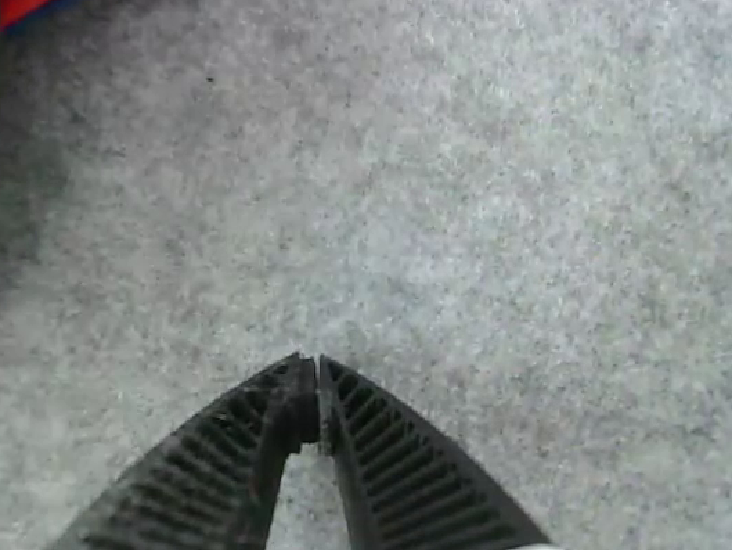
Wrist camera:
The surface at (61,130) sits 13.6 cm from the camera.
In this image, the depth of the surface at (43,474) is roughly 12.8 cm.
The photo places the surface at (215,125) at a depth of 14.0 cm.
